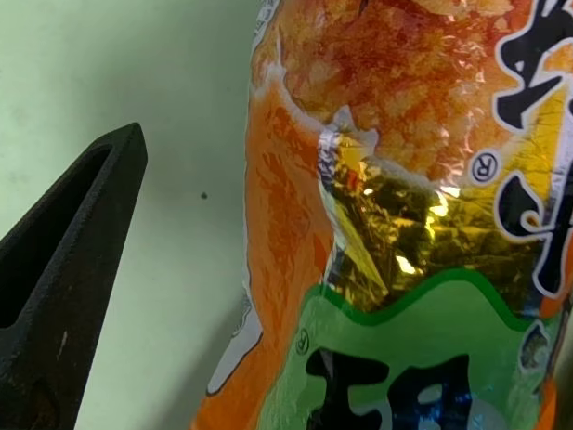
the depth at the snack bag located at (x=436, y=188)?
A) 121 millimeters
B) 267 millimeters
C) 82 millimeters
D) 180 millimeters
Answer: C
the depth at the spot at (x=559, y=423)?
A) 89 millimeters
B) 156 millimeters
C) 273 millimeters
D) 51 millimeters
Answer: B
How far is the spot at (x=299, y=50) from where the picture was taken?
A) 53 millimeters
B) 89 millimeters
Answer: B
Any idea how far the spot at (x=387, y=254) is from the spot at (x=241, y=214)?
A) 212 millimeters
B) 121 millimeters
C) 69 millimeters
Answer: C
Work out how far the spot at (x=149, y=70) is from the camera's viewpoint.
A) 86 millimeters
B) 31 millimeters
C) 144 millimeters
D) 51 millimeters
Answer: C
